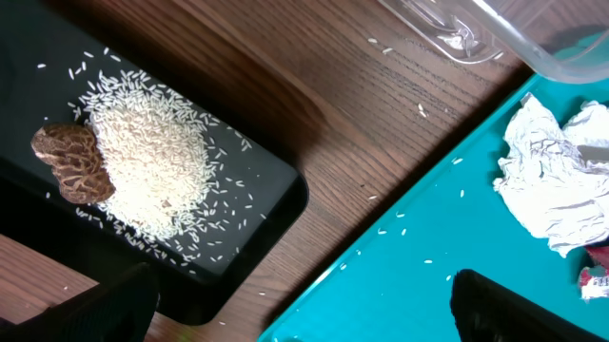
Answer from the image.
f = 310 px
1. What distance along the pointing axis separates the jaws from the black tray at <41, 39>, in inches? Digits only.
6.4
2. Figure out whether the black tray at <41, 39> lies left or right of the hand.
left
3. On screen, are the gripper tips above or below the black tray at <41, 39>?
below
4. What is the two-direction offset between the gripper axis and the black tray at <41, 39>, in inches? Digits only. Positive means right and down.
[-7.2, -2.4]
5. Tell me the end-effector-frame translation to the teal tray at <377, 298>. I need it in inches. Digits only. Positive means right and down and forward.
[+2.7, +6.5, +5.5]
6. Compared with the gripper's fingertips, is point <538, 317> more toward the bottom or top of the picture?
bottom
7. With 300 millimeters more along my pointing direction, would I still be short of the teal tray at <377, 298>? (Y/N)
N
